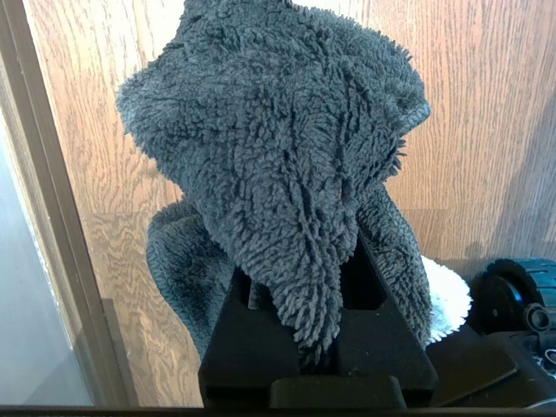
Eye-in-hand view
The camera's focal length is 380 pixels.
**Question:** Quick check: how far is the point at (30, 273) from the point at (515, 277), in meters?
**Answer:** 0.596 m

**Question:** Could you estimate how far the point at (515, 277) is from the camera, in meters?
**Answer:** 0.494 m

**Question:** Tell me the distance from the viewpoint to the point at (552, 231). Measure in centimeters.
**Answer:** 54.2 cm

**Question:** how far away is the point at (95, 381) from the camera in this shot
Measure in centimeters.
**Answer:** 55.5 cm

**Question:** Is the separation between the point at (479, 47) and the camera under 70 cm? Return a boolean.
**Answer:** True

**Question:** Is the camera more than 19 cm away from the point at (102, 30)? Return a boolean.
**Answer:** True

